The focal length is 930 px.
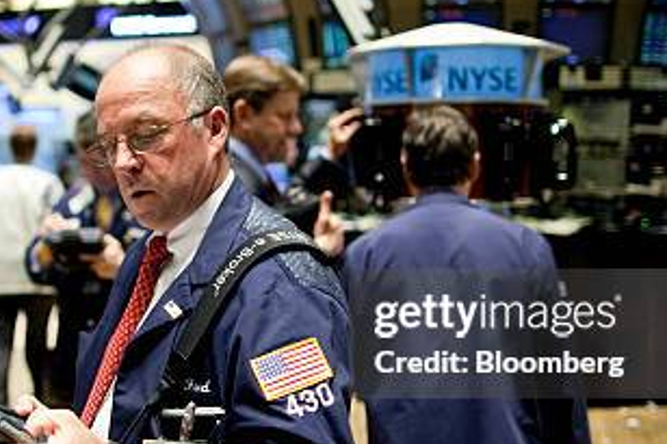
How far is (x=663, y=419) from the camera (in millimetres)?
5545

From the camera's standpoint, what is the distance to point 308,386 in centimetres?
123

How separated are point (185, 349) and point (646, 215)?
5225mm

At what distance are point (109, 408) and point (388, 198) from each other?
6.50 ft

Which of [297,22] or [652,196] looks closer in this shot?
[652,196]

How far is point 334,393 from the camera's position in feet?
4.12

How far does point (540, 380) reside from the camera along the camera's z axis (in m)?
2.23

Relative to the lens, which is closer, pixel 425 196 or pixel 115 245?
pixel 425 196

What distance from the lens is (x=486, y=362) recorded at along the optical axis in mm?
2186

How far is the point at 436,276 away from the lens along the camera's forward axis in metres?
2.23

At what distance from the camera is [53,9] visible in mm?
15004

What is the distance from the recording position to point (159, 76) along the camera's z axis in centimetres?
136

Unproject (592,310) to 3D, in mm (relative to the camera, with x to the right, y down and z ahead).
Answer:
(661, 227, 2492)

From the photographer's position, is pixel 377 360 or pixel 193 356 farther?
pixel 377 360

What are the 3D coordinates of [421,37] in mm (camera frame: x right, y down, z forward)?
(274, -582, 2955)

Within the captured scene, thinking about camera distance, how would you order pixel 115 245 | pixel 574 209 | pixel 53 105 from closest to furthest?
pixel 115 245 → pixel 574 209 → pixel 53 105

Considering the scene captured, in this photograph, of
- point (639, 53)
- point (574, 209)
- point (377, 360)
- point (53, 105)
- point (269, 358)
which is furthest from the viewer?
point (53, 105)

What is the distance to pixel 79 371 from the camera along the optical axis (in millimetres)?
1559

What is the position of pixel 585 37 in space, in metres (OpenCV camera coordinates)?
(2.39, -1.76, 9.09)

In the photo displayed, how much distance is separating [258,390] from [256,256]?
198 mm

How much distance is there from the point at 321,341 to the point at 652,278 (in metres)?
2.47

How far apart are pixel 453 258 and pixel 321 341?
38.6 inches

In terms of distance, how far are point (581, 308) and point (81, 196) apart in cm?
216
